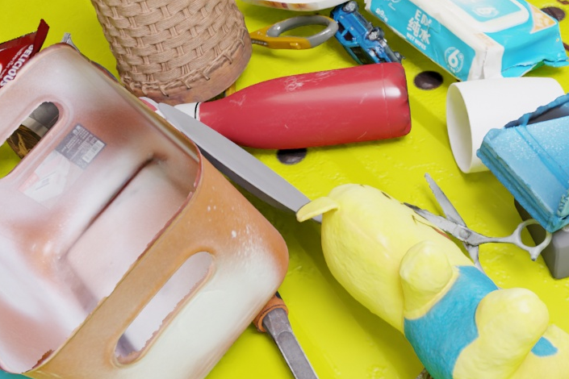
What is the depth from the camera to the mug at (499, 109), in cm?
64.3
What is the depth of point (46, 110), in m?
0.731
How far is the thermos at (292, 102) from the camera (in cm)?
72.6
